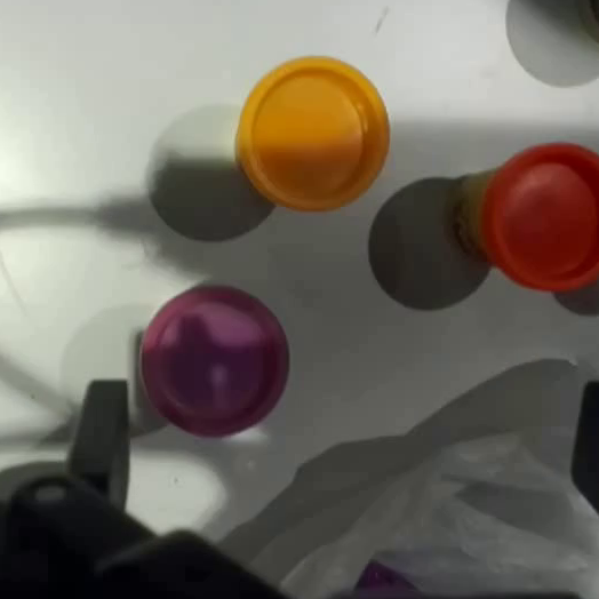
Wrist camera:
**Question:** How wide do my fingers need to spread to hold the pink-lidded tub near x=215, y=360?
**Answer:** 0.052 meters

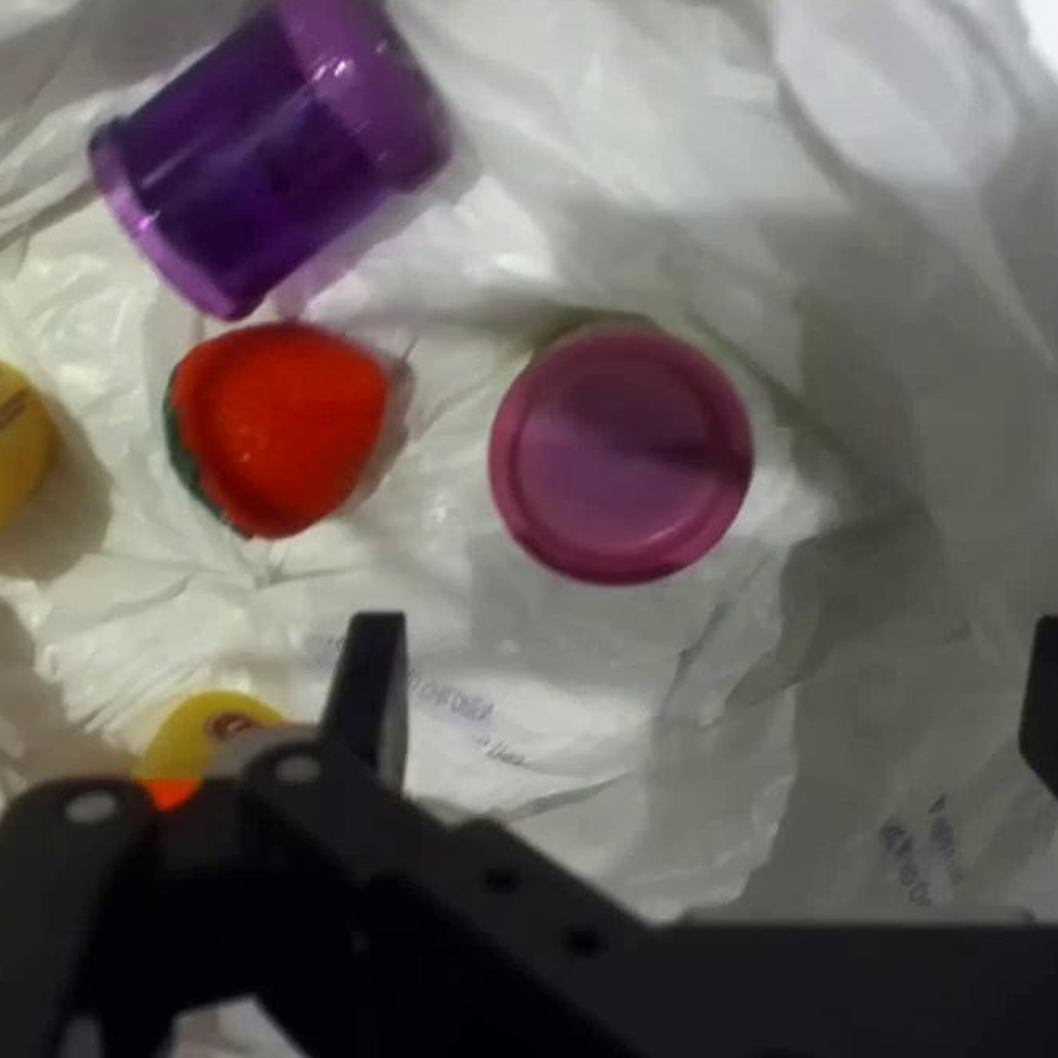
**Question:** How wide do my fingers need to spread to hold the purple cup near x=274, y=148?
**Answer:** 0.042 meters

